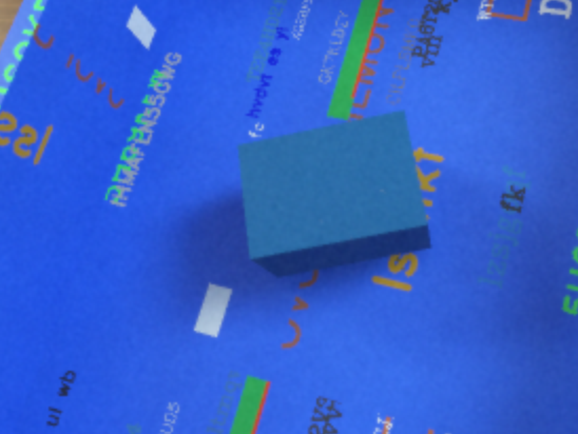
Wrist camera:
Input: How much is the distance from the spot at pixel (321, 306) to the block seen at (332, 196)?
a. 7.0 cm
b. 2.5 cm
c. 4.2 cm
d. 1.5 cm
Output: c.
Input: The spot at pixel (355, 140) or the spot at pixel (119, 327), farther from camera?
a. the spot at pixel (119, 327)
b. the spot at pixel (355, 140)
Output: a.
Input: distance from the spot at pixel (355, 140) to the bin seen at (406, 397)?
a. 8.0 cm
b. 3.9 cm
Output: a.
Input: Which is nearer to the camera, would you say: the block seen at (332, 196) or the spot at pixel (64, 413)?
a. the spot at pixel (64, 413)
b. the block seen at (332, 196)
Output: b.
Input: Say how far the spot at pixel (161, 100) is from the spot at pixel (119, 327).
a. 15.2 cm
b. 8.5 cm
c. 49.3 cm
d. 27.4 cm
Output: b.
